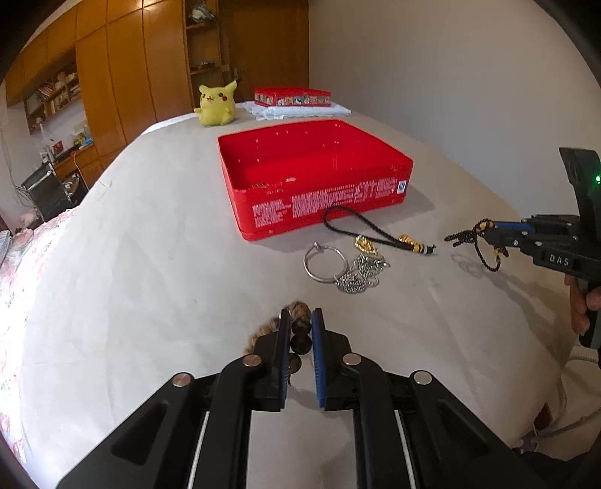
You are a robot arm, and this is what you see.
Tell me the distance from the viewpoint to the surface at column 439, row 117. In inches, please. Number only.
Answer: 36.2
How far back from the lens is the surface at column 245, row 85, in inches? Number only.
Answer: 80.8
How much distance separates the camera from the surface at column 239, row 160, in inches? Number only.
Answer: 15.7
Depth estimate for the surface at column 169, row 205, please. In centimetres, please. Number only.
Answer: 31.9
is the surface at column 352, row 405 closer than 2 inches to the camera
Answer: No
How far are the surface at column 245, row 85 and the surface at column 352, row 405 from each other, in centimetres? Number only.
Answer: 287.8
